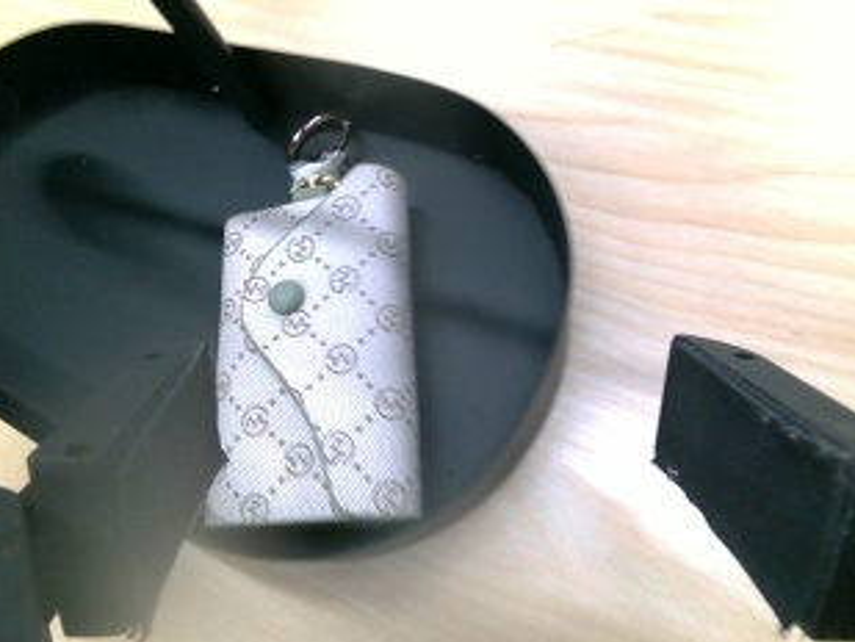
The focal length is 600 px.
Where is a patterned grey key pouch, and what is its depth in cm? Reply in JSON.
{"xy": [333, 344], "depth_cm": 16.9}
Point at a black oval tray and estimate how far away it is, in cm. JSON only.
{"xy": [518, 250], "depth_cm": 18.9}
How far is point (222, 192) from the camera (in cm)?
23.4
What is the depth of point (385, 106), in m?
0.208
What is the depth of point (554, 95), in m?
0.210
